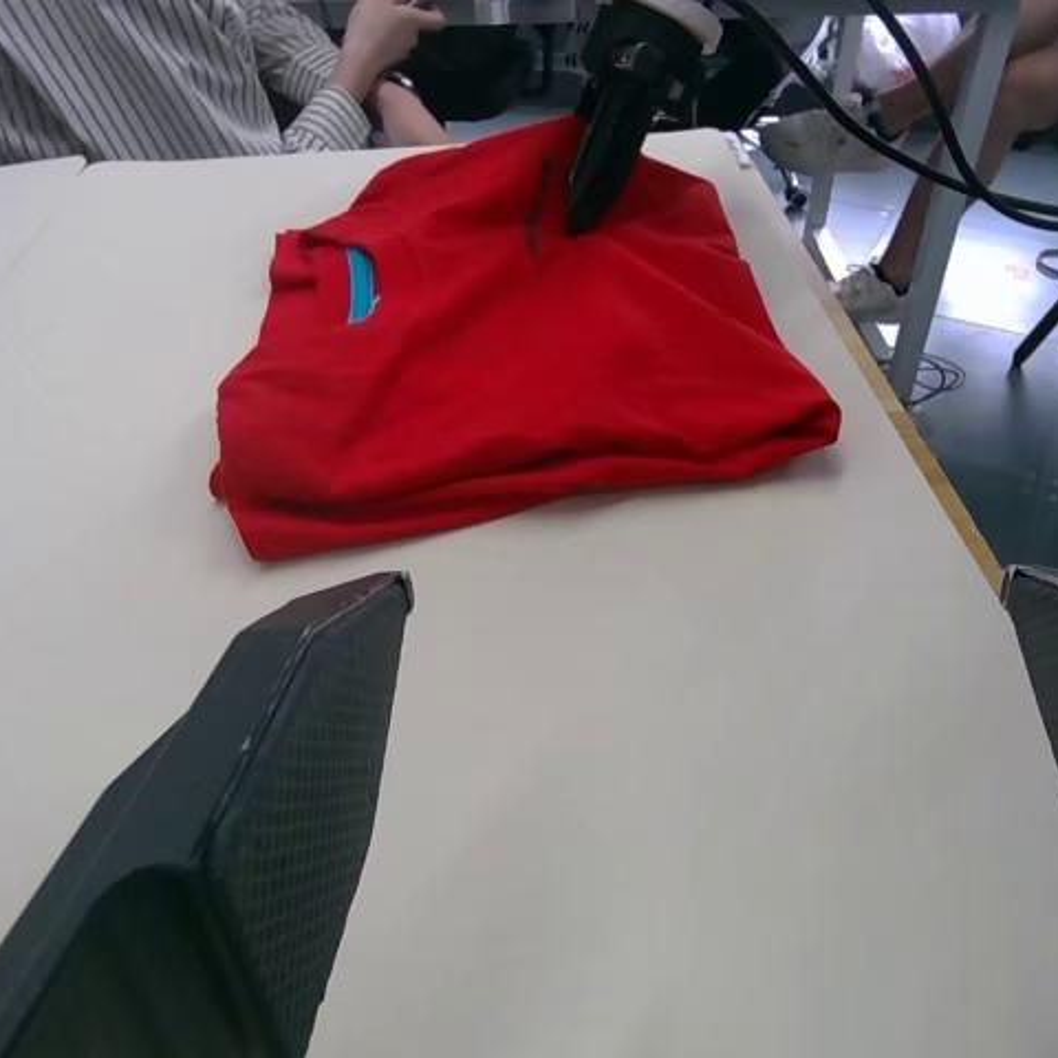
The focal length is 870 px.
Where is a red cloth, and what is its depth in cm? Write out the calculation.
Pixel: (532, 364)
Edges: (229, 373), (752, 280)
Span in the image = √((752 − 229)² + (373 − 280)²) = 531 px
Physical span ≈ 21.6 cm
Depth = focal length × physical span / span in the image = 870 × 21.6 / 531 = 35.4 cm
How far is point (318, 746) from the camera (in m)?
0.07
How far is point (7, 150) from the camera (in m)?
0.81
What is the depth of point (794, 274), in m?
0.40
